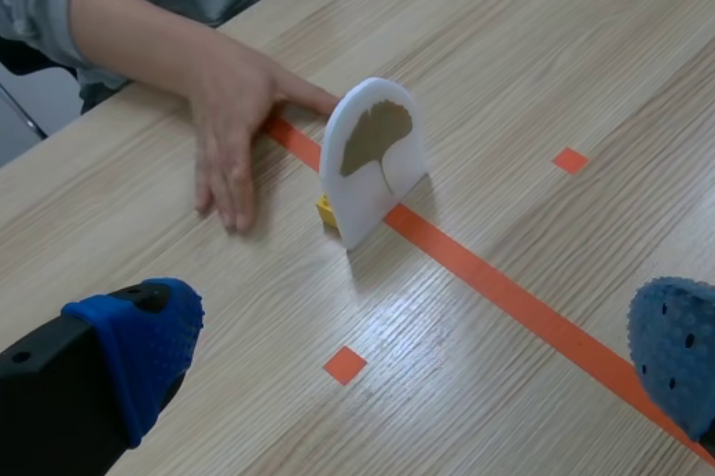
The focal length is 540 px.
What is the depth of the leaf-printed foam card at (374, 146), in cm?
34.6
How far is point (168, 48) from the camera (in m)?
0.428
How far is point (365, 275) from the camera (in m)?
0.353
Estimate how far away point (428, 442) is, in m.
0.294
